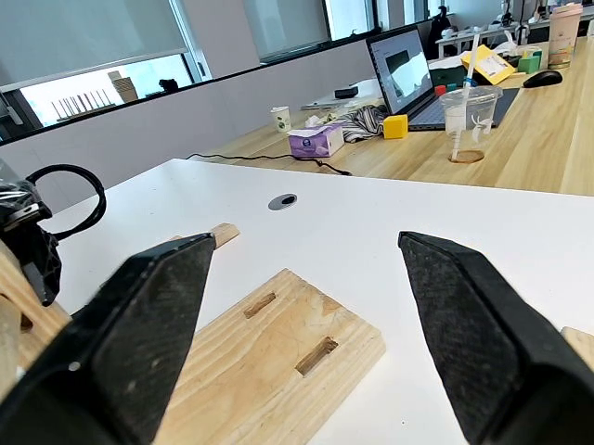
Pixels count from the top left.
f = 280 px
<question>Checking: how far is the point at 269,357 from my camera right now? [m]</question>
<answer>Roughly 0.226 m</answer>
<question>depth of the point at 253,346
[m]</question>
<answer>Roughly 0.236 m</answer>
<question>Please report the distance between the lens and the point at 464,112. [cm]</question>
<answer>Roughly 48.9 cm</answer>
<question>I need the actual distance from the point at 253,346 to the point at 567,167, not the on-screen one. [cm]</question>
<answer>Roughly 53.3 cm</answer>
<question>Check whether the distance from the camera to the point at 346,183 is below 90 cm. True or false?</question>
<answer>True</answer>
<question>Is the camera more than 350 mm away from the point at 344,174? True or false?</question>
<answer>True</answer>
